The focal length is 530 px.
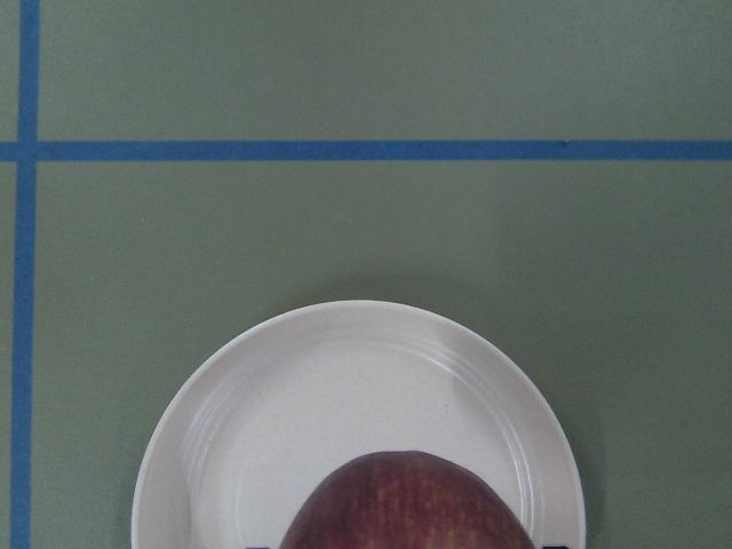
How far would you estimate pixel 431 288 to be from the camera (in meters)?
0.265

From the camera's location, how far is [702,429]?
0.867 ft

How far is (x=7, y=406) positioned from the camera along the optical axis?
0.866 ft

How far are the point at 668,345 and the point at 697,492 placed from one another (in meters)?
0.074

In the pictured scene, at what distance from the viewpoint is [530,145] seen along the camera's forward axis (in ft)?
0.876

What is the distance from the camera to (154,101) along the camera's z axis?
267mm

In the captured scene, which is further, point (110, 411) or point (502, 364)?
point (110, 411)

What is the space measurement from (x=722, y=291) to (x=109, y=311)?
308 millimetres

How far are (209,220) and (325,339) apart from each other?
0.084 m

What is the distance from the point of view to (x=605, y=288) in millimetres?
266

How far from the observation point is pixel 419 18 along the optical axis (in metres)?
0.268

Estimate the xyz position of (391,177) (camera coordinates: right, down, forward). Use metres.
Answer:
(0.013, -0.050, 0.267)

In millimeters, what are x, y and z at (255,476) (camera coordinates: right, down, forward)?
(-54, 97, 258)

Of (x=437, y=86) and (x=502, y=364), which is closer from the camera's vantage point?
(x=502, y=364)

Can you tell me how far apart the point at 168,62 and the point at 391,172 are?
0.412 ft

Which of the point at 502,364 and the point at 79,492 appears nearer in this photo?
the point at 502,364

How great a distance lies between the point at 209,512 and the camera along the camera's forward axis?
25.7 cm

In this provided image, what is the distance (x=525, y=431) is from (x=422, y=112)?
0.535ft

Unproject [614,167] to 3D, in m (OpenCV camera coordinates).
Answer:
(0.125, -0.055, 0.267)

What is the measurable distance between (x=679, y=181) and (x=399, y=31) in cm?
16.0

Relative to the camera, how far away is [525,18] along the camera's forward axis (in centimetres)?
26.8
